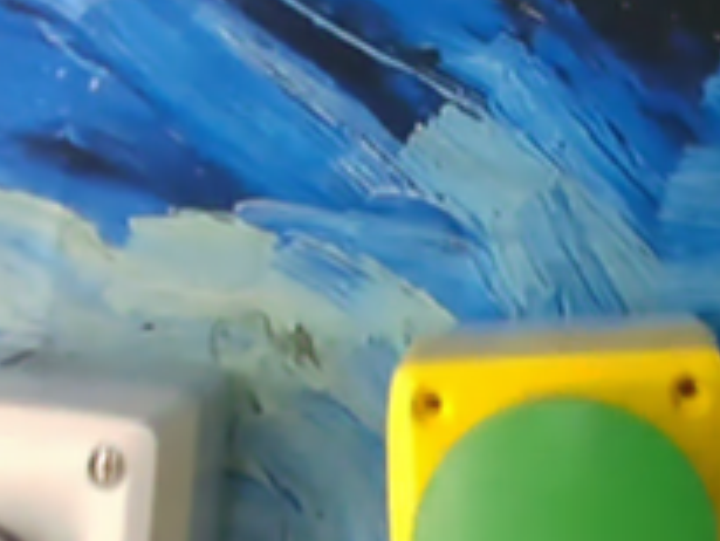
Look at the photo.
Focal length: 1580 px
How far is the spot at (560, 398) from me, looking through this camera? Approx. 12.1 inches
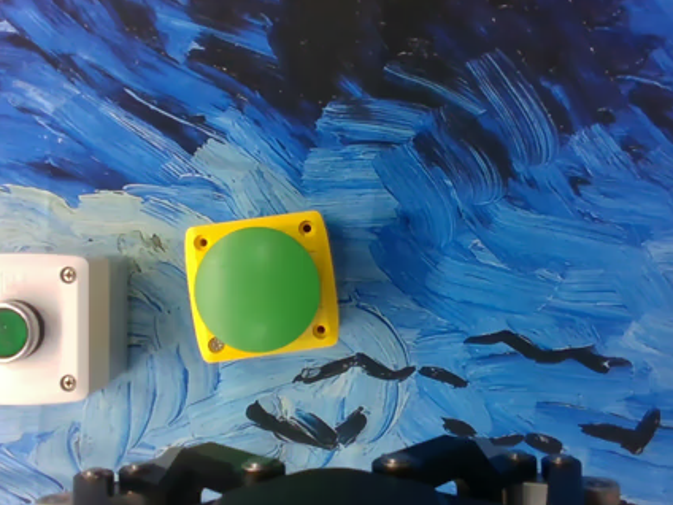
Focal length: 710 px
How far is the spot at (275, 84) from me, looking through this camera? Approx. 16.7 inches
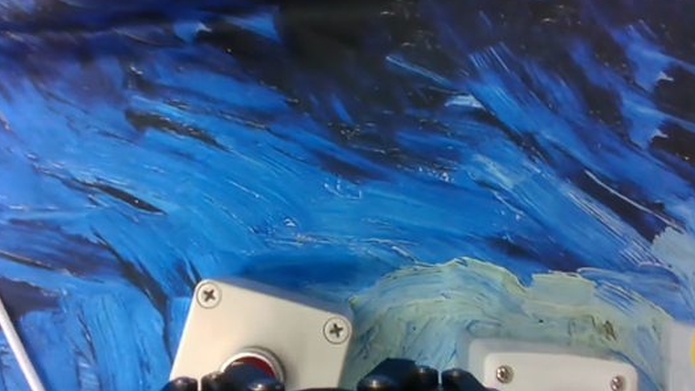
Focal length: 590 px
How far is the spot at (225, 45) from me, looking through this camera? Approx. 14.2 inches
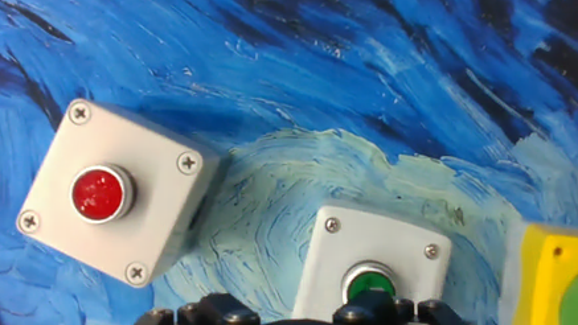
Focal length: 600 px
How far is the spot at (144, 131) from me, looking through this camera? Approx. 11.8 inches
